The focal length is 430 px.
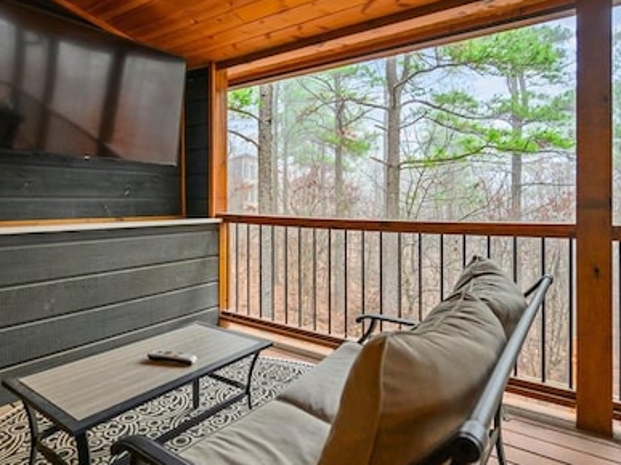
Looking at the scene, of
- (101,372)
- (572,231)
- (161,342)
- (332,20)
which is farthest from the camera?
(332,20)

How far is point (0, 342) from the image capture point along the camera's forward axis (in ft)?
6.85

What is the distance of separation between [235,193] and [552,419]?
3.65 m

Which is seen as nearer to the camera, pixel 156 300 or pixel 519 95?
pixel 156 300

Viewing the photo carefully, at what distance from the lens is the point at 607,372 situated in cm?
228

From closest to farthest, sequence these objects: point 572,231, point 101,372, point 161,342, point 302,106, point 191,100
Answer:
1. point 101,372
2. point 161,342
3. point 572,231
4. point 191,100
5. point 302,106

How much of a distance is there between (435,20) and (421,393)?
8.27 feet

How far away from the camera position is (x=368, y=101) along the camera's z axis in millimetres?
4648

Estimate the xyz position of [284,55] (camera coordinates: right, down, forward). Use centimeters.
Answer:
(-21, -135, 316)

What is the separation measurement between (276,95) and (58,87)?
2980 mm

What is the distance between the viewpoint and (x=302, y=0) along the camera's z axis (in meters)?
2.49

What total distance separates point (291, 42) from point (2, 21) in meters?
1.86

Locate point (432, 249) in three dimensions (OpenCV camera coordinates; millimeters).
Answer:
(1319, 169, 5074)

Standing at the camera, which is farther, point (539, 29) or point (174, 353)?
point (539, 29)

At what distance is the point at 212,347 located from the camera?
1923 millimetres

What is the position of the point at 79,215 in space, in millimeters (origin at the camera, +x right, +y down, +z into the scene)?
(-1672, -121, 2876)

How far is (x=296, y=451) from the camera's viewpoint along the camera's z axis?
1239 mm

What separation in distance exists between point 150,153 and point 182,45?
3.02ft

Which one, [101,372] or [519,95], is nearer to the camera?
[101,372]

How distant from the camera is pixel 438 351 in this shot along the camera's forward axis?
82cm

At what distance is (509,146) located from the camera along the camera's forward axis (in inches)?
160

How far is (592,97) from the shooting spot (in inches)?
85.4

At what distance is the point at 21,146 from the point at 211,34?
1.52 metres
